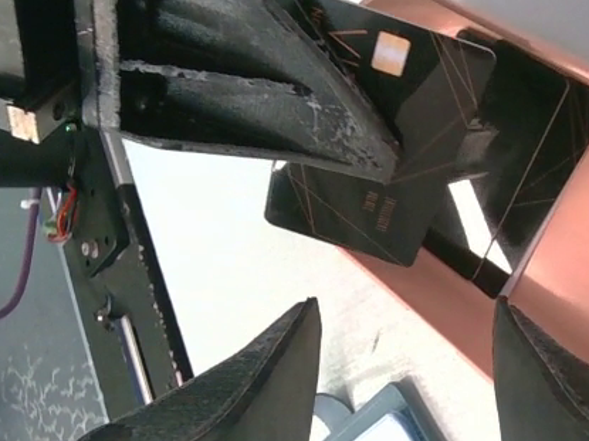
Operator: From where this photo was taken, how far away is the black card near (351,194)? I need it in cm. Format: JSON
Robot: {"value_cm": 19.9}
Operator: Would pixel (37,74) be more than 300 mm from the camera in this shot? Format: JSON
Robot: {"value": false}
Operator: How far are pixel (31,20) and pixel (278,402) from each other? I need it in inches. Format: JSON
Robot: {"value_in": 4.3}
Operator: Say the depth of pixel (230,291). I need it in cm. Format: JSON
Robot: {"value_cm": 38.0}
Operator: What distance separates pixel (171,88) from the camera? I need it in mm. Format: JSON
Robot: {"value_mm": 184}
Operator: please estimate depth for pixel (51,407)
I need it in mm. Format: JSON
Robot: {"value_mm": 604}
